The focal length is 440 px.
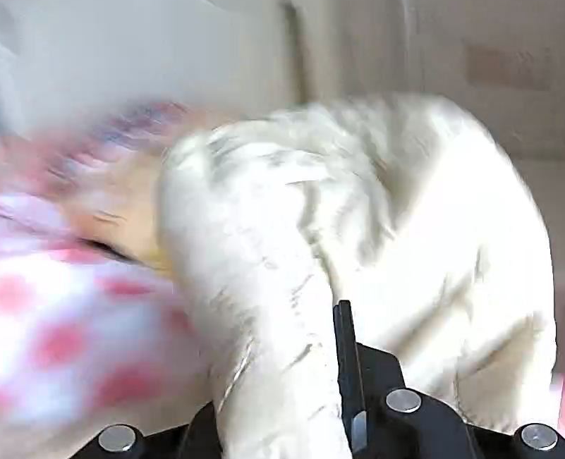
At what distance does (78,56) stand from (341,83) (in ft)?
2.978

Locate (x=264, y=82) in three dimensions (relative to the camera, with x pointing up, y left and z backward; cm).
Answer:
(35.8, 4.8, -102.5)

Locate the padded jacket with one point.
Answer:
[355, 235]

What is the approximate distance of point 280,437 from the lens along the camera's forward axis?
73 mm

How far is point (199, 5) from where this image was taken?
3.202ft

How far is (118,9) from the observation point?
42.61 inches

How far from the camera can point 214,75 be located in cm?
107.1

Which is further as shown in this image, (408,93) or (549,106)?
(408,93)

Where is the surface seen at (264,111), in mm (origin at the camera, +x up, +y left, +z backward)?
(296, 48, -1071)

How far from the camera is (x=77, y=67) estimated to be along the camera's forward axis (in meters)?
1.285

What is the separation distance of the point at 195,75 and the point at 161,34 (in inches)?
6.14

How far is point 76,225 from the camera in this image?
1.578ft

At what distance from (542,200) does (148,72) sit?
1.053 meters

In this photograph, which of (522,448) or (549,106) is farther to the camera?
(549,106)

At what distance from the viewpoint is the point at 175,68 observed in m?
1.112

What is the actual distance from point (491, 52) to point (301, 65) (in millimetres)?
428

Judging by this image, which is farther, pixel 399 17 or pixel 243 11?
pixel 243 11

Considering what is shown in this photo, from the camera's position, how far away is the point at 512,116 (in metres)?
0.816
